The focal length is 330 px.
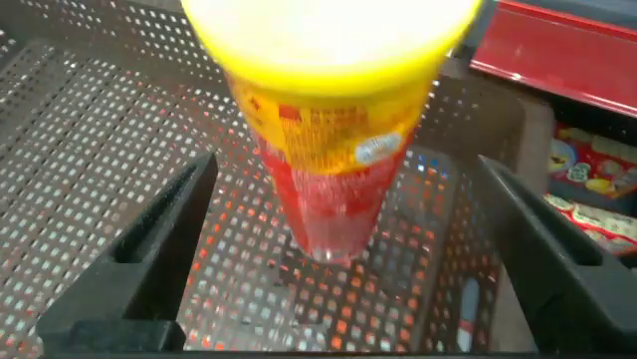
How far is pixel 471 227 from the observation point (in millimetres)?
226

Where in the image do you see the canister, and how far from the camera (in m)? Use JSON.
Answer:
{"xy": [333, 140], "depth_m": 0.089}

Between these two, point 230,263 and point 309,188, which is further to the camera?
point 230,263

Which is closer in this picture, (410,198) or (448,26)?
(448,26)

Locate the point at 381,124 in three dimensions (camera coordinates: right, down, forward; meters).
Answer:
(0.017, -0.016, 0.086)

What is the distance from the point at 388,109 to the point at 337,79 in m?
0.02

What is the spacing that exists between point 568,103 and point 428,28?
20.0cm

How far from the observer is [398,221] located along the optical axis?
0.26 meters

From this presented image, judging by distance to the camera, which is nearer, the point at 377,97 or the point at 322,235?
the point at 377,97

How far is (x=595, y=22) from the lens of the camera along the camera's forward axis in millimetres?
180

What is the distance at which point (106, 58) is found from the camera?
1.070 feet

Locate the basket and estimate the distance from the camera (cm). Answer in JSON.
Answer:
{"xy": [90, 150], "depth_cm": 30.1}

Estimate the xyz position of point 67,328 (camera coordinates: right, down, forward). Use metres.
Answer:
(-0.049, 0.028, 0.063)

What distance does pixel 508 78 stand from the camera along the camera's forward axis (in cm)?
21.1

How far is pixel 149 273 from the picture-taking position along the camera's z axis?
7.6cm

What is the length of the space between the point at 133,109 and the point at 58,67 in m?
0.10

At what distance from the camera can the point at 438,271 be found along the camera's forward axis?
0.806 ft

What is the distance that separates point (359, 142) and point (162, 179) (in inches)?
9.65

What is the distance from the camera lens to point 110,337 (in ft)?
0.20
